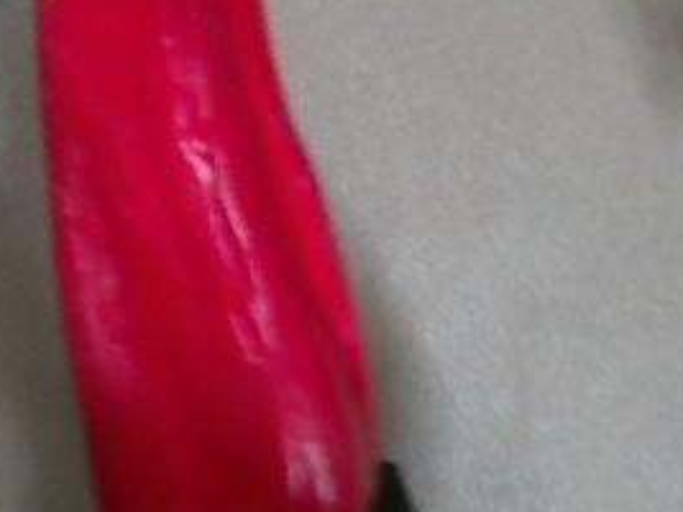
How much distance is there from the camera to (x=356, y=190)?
0.147 m

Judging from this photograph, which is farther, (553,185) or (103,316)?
(553,185)

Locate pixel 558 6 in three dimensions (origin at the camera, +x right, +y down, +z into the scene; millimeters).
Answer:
(31, -37, 147)

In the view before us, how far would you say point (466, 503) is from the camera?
6.33 inches

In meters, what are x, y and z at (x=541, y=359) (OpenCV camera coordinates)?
(0.030, 0.015, 0.158)

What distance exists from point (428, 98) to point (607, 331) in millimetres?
46

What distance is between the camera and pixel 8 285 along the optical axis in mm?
139

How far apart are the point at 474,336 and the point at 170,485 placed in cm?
5.6

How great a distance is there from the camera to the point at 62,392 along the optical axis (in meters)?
0.144

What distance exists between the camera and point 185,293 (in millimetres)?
114

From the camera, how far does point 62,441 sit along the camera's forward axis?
0.476ft

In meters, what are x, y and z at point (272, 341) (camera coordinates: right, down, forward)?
(-0.008, 0.010, 0.116)

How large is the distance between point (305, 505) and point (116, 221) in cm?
4.1

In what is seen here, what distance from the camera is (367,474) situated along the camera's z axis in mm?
131

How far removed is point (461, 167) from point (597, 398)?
43 mm

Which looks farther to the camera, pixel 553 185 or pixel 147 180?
pixel 553 185

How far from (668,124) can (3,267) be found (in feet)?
0.330

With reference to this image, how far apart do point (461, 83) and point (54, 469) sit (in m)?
0.083

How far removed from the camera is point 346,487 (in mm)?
124

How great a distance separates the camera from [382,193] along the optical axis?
0.485 feet
